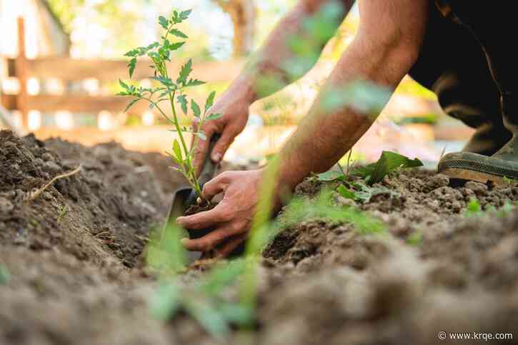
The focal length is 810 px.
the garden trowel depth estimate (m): 1.2
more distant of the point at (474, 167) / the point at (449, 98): point at (449, 98)
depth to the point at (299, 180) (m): 1.1
